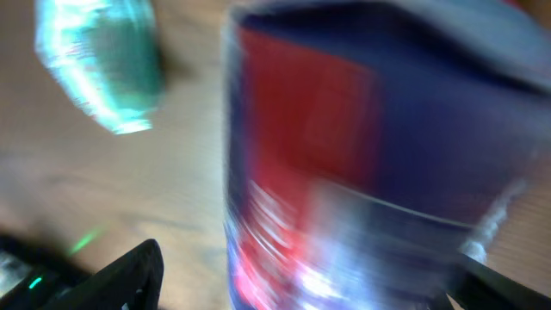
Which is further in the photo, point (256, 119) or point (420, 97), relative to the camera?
point (256, 119)

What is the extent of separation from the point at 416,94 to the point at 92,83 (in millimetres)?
194

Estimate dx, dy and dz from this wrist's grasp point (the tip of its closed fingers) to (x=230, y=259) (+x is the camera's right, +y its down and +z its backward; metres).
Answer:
(-0.042, 0.071, -0.183)

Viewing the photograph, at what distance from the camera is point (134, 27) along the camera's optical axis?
0.560 ft

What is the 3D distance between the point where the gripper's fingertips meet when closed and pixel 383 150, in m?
0.094

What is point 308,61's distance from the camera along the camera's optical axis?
152mm

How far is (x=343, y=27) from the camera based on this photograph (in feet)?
0.462

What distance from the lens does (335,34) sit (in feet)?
0.468

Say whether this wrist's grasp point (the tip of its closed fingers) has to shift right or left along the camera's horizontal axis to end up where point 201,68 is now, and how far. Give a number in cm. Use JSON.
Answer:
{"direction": "left", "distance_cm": 4.8}

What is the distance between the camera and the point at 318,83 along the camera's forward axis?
0.155 m

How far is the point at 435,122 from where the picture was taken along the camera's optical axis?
0.144 metres

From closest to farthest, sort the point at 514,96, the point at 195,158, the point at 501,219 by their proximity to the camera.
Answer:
the point at 514,96 → the point at 501,219 → the point at 195,158

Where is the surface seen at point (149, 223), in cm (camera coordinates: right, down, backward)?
(-13.3, 7.5, -29.9)

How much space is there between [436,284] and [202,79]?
0.564 feet

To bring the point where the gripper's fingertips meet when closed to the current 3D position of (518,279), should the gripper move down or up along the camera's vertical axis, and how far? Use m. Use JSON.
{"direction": "down", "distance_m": 0.047}

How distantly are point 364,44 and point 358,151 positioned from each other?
0.058 metres

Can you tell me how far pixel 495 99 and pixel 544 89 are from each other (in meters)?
0.018

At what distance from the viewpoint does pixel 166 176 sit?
0.832ft

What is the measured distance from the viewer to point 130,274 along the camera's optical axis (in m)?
0.078

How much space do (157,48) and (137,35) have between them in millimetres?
20

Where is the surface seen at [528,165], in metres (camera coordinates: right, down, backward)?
(0.134, 0.006, -0.145)

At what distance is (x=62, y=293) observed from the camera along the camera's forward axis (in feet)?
1.362

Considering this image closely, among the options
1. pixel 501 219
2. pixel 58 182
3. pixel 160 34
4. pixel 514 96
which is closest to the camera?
pixel 514 96

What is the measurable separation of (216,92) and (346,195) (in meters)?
0.110

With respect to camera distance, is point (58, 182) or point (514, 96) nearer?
point (514, 96)

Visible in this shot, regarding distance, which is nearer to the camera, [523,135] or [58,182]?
[523,135]

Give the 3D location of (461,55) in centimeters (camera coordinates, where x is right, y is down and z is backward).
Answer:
(8.8, -4.6, -13.0)
